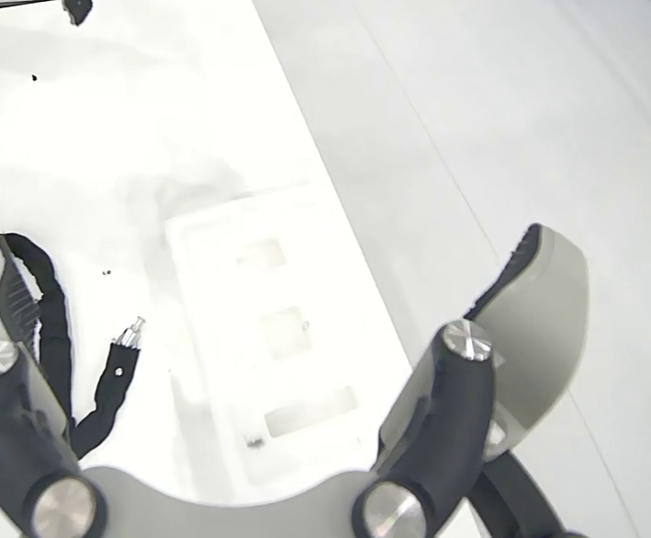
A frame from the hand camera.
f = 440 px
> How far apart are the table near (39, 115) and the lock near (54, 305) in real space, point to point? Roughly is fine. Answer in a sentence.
I get 28 cm.
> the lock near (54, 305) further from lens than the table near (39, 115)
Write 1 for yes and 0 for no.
0
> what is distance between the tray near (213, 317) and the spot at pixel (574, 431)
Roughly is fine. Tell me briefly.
Best guess: 113 cm.
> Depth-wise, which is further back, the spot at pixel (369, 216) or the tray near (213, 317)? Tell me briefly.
The spot at pixel (369, 216), I'd say.
